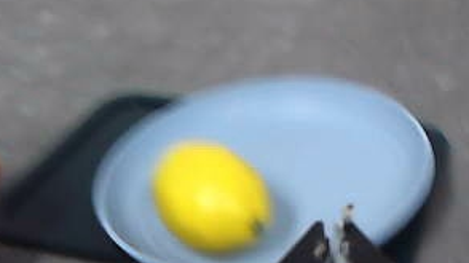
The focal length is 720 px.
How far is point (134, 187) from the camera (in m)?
0.443
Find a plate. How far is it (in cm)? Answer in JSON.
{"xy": [337, 141], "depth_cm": 47.9}
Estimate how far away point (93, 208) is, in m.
0.454
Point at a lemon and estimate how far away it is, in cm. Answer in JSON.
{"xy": [209, 195], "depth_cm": 37.7}
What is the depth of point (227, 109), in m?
0.503
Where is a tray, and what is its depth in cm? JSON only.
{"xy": [51, 192], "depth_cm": 47.3}
